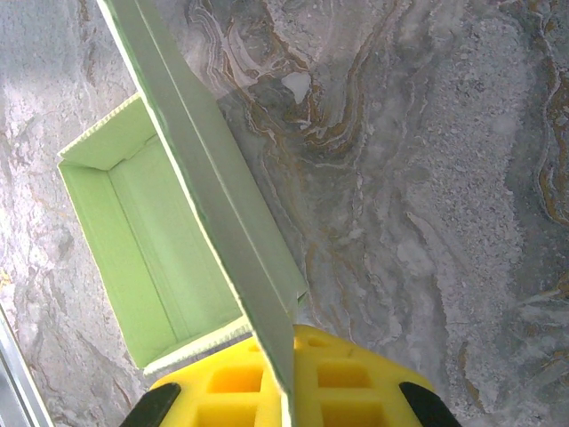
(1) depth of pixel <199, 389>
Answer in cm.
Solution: 6.2 cm, roughly.
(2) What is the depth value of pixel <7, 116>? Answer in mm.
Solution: Around 288 mm.
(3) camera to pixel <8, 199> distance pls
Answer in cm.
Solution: 28.3 cm from the camera.
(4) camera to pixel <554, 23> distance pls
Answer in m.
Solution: Estimated at 0.196 m.
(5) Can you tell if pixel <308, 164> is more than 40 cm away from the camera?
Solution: nope
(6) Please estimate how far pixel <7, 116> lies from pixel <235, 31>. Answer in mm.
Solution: Close to 208 mm.
